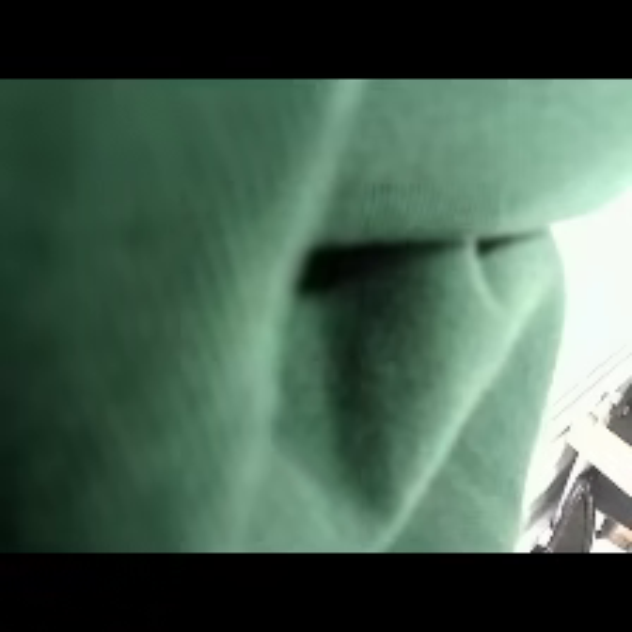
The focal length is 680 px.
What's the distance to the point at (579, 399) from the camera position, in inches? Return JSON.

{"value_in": 18.3}

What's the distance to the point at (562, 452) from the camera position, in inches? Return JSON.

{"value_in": 20.5}

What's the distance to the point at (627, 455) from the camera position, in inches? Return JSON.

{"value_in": 17.8}

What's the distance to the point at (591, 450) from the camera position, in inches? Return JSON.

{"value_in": 18.0}

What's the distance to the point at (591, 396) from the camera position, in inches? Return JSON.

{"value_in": 18.8}

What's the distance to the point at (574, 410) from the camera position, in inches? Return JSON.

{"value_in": 18.4}

